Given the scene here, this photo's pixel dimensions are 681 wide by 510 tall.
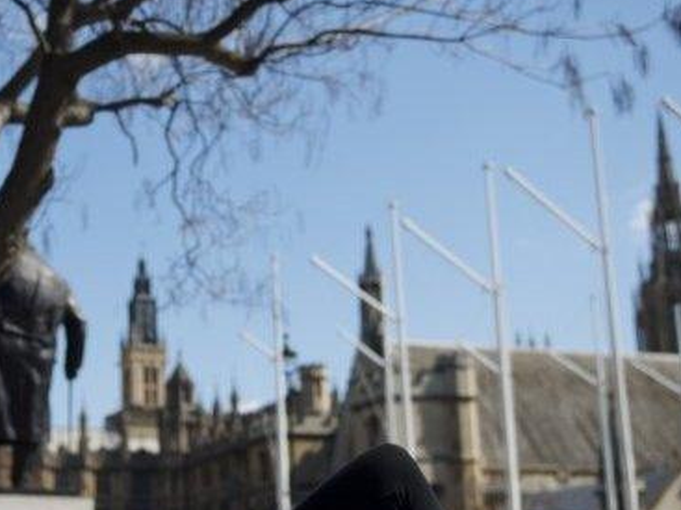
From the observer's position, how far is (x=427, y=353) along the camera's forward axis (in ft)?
226

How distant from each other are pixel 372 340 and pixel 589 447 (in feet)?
46.3

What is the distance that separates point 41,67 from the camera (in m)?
9.39

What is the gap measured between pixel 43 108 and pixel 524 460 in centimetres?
6080

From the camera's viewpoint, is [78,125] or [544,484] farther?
[544,484]

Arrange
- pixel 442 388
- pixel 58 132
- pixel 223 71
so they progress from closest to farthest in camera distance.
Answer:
pixel 58 132
pixel 223 71
pixel 442 388

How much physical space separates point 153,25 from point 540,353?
214ft

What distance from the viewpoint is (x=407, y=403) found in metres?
31.7

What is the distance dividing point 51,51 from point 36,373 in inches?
137

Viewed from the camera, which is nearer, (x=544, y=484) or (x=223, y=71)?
(x=223, y=71)

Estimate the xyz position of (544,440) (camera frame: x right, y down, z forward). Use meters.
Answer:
(10.95, 10.03, 69.08)

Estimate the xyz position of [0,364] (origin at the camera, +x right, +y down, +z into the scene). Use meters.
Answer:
(-3.14, 1.01, 11.38)

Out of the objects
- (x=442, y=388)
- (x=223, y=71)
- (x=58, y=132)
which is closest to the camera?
(x=58, y=132)

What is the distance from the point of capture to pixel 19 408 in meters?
11.4

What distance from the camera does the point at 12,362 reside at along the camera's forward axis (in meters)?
11.4

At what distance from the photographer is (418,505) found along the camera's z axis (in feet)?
11.9

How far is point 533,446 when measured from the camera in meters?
68.5

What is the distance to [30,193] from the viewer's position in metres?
9.06

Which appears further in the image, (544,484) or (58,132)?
(544,484)

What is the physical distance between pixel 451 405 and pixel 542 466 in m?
6.41

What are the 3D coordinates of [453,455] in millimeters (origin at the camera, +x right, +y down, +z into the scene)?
(5767, 10292, 65175)

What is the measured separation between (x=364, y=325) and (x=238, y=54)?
6731 cm

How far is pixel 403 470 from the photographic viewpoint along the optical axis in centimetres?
366
